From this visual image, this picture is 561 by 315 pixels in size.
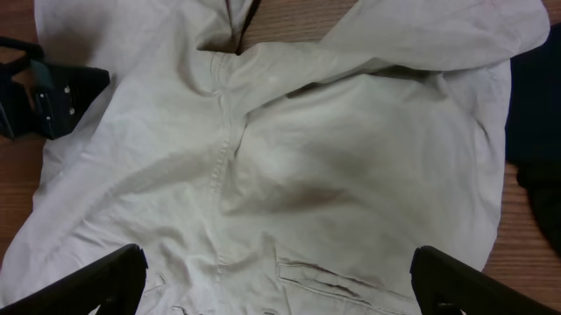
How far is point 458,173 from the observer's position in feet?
0.84

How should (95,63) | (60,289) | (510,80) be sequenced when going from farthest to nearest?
(95,63) > (510,80) > (60,289)

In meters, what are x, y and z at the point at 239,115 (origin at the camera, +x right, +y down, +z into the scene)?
(-0.037, -0.040, 0.279)

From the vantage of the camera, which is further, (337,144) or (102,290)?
(337,144)

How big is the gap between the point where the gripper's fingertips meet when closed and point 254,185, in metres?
0.19

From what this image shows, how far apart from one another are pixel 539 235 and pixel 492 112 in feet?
0.40

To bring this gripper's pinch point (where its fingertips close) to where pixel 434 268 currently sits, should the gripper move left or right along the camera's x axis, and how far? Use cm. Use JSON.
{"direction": "right", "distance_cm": 4.6}

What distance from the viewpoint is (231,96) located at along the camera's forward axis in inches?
10.82

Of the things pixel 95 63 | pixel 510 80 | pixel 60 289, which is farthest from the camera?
pixel 95 63

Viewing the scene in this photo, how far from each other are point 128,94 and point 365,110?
234mm

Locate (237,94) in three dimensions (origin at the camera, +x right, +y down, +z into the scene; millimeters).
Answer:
(-39, -59, 272)

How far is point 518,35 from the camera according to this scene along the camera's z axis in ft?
0.75

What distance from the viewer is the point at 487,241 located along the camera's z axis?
26.0 centimetres

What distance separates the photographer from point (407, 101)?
26.2 centimetres

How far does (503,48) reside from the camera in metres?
0.23

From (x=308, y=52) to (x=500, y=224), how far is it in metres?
0.24

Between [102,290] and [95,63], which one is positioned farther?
[95,63]

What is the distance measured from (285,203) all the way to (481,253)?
0.19m

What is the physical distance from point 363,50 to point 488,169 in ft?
0.51

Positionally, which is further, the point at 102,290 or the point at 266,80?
the point at 266,80

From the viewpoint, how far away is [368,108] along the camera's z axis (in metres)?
0.26

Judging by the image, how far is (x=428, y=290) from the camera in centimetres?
8.5

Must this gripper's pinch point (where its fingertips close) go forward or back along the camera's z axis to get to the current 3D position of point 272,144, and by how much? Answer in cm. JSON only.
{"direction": "forward", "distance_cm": 18.5}

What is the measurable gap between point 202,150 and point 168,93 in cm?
6.6

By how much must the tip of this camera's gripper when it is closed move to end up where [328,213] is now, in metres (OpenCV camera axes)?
(0.049, 0.020, 0.180)

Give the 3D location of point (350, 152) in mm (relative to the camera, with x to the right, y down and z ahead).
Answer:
(68, -3, 270)

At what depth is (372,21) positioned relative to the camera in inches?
10.06
